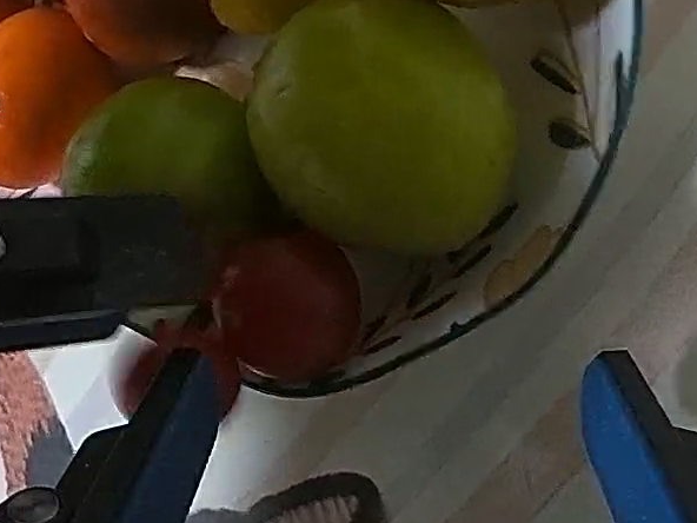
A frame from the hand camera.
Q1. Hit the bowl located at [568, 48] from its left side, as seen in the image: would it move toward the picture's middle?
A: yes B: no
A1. B: no

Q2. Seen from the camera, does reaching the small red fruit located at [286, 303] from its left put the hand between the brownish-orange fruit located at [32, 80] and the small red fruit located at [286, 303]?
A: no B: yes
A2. B: yes

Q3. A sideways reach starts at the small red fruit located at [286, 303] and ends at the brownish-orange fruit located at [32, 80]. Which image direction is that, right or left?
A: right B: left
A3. B: left

